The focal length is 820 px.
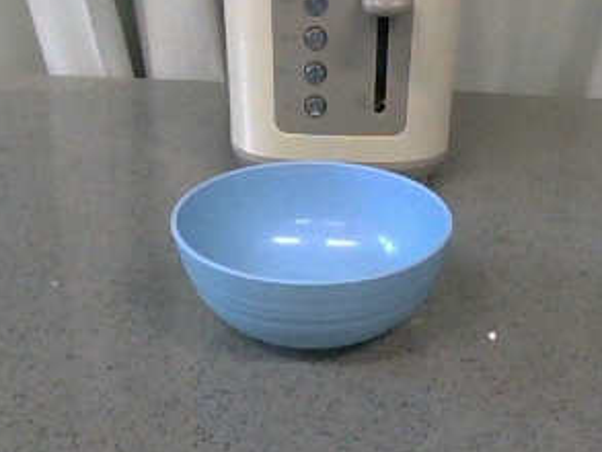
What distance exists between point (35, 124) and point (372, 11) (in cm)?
33.7

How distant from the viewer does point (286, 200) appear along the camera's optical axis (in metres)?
0.472

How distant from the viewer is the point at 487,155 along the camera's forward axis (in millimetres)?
657

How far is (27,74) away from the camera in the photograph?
33.10 inches

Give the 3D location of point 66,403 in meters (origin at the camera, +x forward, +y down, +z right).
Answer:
(0.368, 0.079, -0.104)

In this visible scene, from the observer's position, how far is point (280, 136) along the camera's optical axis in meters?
0.559

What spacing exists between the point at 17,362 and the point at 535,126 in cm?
49.6

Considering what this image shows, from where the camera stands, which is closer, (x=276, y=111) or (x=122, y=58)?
(x=276, y=111)

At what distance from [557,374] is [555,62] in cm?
48.2

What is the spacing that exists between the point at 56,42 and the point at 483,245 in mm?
504

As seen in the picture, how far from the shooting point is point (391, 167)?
1.849 ft

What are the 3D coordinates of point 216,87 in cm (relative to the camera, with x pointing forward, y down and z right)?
(81.1, -12.9, -7.8)

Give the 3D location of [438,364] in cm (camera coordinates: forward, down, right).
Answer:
(39.0, 6.7, 6.7)

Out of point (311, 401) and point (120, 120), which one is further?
point (120, 120)

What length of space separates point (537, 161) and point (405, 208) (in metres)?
0.238

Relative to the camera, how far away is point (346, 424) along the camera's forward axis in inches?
13.78

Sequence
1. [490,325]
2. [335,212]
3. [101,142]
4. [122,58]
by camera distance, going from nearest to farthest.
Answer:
[490,325] → [335,212] → [101,142] → [122,58]

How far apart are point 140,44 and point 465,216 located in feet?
1.411

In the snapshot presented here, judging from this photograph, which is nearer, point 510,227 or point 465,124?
point 510,227

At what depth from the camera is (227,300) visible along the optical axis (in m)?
0.372

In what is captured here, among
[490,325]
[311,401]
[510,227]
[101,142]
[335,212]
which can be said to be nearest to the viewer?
[311,401]

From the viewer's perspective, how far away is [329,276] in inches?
17.81

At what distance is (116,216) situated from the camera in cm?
54.8
